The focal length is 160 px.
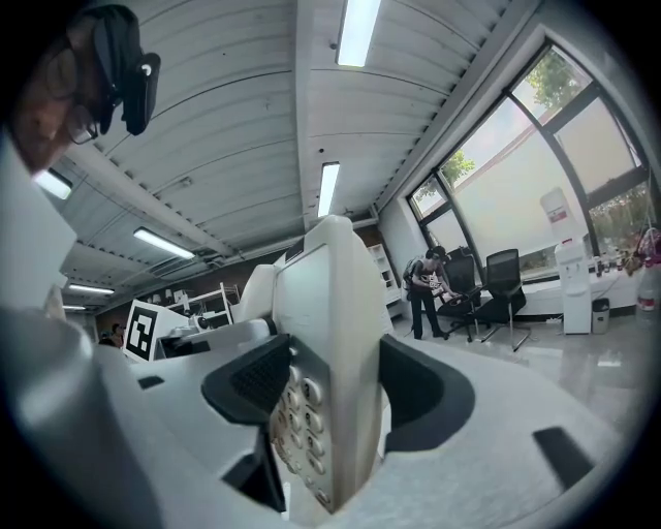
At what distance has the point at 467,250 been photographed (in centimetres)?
210.0

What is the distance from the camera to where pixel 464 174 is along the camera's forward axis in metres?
1.82

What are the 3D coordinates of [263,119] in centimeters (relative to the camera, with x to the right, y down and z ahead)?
(-66.1, -132.8, 111.5)

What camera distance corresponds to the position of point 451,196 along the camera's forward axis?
84.33 inches

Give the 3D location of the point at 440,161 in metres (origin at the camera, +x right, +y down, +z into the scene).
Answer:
(1.819, -1.653, 2.092)

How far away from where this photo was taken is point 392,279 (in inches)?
142.76

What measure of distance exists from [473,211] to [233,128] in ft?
10.66

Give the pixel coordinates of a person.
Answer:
[426, 284]

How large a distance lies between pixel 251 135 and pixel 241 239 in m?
2.49

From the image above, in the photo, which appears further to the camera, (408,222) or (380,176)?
(408,222)

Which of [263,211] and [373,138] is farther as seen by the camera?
[263,211]

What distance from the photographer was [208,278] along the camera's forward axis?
10.676 feet

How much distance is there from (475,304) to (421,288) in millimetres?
740

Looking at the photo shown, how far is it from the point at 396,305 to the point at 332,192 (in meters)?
3.06

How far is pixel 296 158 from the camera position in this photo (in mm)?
1760

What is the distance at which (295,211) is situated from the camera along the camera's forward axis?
118.13 inches

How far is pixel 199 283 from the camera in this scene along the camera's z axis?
318.7 cm

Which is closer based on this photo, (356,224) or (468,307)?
(468,307)
